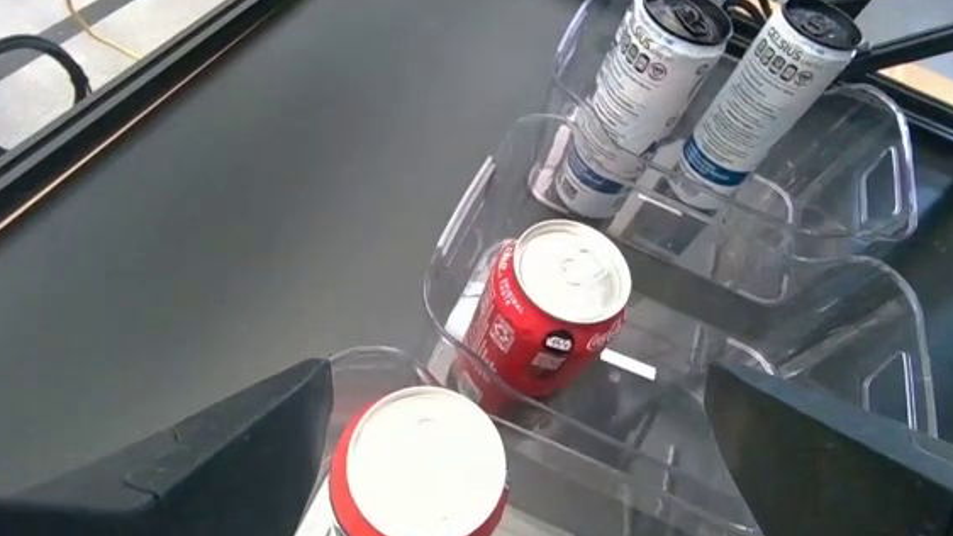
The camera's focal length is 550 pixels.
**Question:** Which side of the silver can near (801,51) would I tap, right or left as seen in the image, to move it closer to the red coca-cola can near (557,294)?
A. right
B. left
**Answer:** A

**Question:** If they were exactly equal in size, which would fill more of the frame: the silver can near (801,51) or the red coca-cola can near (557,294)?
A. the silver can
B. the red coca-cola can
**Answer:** B

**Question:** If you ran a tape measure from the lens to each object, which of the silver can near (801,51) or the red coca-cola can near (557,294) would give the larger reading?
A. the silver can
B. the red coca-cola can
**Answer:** A

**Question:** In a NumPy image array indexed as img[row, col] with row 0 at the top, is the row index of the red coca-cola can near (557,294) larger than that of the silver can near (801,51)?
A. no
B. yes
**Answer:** B

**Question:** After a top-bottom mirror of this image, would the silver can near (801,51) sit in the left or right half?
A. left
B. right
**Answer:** B

